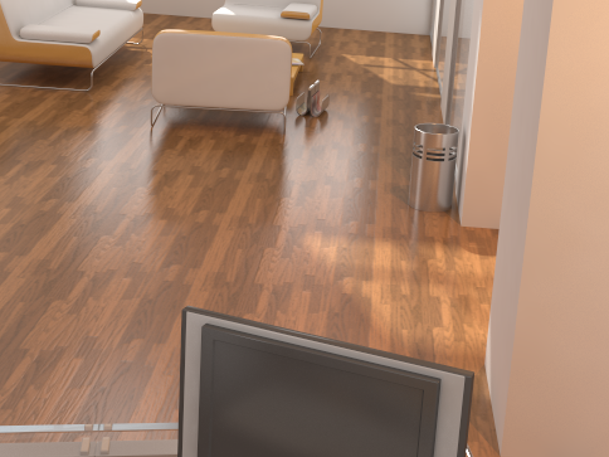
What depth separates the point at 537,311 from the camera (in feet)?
11.8

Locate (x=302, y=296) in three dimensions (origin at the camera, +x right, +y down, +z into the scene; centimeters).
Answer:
(-1, 30, 500)

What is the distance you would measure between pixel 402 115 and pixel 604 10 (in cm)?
506

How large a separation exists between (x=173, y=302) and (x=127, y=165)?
203cm

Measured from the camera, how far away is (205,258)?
5.37 m

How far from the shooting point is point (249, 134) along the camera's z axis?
755 centimetres

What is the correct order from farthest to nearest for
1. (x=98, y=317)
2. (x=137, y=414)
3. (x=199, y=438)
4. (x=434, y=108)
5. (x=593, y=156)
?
(x=434, y=108) → (x=98, y=317) → (x=137, y=414) → (x=593, y=156) → (x=199, y=438)

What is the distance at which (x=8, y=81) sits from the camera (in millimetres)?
8606

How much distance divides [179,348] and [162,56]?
335cm

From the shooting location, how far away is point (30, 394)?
13.4 feet

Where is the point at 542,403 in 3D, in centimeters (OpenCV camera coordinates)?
(79, 58, 371)

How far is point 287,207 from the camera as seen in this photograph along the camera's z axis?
20.2 feet

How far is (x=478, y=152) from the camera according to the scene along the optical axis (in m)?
5.86

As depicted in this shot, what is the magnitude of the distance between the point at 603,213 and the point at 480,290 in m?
1.72

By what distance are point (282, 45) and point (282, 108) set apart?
431 millimetres

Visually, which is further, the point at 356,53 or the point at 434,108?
the point at 356,53

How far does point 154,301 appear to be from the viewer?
4875mm

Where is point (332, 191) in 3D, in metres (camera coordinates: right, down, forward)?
(0.16, -0.21, 6.45)

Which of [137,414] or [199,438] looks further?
[137,414]

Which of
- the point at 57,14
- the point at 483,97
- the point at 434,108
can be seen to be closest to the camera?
the point at 483,97

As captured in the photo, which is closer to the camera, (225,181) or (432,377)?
(432,377)

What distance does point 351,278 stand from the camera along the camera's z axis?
5.22 metres

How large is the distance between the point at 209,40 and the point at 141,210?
1798 millimetres
